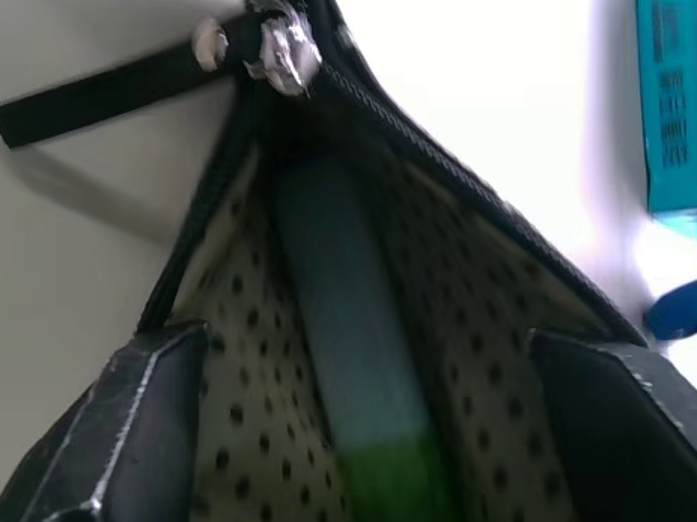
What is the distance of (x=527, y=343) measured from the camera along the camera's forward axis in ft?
0.33

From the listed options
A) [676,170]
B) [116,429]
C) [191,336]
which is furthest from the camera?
[676,170]

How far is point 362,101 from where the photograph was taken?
98mm

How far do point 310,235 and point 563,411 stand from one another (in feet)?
0.20

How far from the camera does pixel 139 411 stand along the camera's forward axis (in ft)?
0.21

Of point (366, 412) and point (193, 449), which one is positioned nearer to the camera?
point (193, 449)

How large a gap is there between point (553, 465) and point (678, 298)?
0.34m

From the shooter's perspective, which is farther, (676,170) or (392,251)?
(676,170)

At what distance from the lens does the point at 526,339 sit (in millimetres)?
100

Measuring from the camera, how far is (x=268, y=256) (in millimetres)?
124

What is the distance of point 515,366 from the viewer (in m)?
0.10

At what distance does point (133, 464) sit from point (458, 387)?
0.224 feet

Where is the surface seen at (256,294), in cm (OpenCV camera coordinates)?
(-1.9, 0.7, 12.0)

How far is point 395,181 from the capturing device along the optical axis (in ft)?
0.35

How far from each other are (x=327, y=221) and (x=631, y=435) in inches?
2.80

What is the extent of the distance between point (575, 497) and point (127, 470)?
64mm

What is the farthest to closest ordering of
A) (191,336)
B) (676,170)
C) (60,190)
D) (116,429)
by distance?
(676,170)
(60,190)
(191,336)
(116,429)

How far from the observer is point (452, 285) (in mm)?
109

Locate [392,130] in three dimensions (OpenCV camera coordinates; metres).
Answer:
(0.007, -0.021, 0.099)

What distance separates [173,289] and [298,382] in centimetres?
4.6

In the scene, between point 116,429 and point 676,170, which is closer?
point 116,429

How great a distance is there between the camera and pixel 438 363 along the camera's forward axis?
121mm

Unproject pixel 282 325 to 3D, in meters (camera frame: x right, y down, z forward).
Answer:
(-0.014, 0.014, 0.126)
